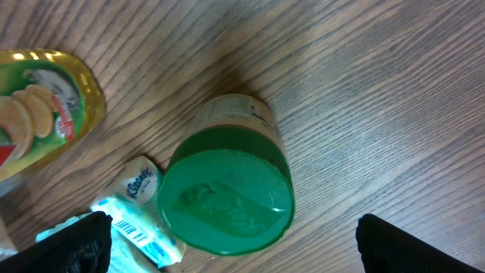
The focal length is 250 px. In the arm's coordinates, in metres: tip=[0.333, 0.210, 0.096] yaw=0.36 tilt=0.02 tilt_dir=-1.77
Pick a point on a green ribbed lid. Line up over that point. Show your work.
Green ribbed lid: pixel (226, 198)
Where the gripper would land: (240, 192)
Gap right in the picture ≈ -0.008 m
Gap up in the picture ≈ -0.004 m
Picture right, in the arm's axes = (cos(yaw), sin(yaw)) = (cos(0.36), sin(0.36)) = (0.936, 0.352)
Picture up, in the arm's axes = (-sin(yaw), cos(yaw)) = (-0.352, 0.936)
Move = gap right × picture right + gap up × picture up = -0.008 × (0.936, 0.352) + (-0.004) × (-0.352, 0.936) = (-0.006, -0.007) m
New position = tip + move = (0.333, 0.210) + (-0.006, -0.007) = (0.327, 0.203) m
Length of the move = √((-0.006)² + (-0.007)²) = 0.009 m
Lined up before the move (within 0.02 m)? 0.009 < 0.02, so yes
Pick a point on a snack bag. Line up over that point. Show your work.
Snack bag: pixel (51, 97)
Where the gripper would land: (240, 192)
Gap right in the picture ≈ -0.109 m
Gap up in the picture ≈ 0.032 m
Picture right, in the arm's axes = (cos(yaw), sin(yaw)) = (cos(0.36), sin(0.36)) = (0.936, 0.352)
Picture up, in the arm's axes = (-sin(yaw), cos(yaw)) = (-0.352, 0.936)
Move = gap right × picture right + gap up × picture up = -0.109 × (0.936, 0.352) + 0.032 × (-0.352, 0.936) = (-0.113, -0.008) m
New position = tip + move = (0.333, 0.210) + (-0.113, -0.008) = (0.220, 0.202) m
Length of the move = √((-0.113)² + (-0.008)²) = 0.113 m
Lined up before the move (within 0.02 m)? 0.113 ≥ 0.02, so no
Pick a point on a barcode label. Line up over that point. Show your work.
Barcode label: pixel (130, 230)
Where the gripper would land: (240, 192)
Gap right in the picture ≈ -0.080 m
Gap up in the picture ≈ -0.064 m
Picture right, in the arm's axes = (cos(yaw), sin(yaw)) = (cos(0.36), sin(0.36)) = (0.936, 0.352)
Picture up, in the arm's axes = (-sin(yaw), cos(yaw)) = (-0.352, 0.936)
Move = gap right × picture right + gap up × picture up = -0.080 × (0.936, 0.352) + (-0.064) × (-0.352, 0.936) = (-0.052, -0.088) m
New position = tip + move = (0.333, 0.210) + (-0.052, -0.088) = (0.281, 0.122) m
Length of the move = √((-0.052)² + (-0.088)²) = 0.102 m
Lined up before the move (within 0.02 m)? 0.102 ≥ 0.02, so no
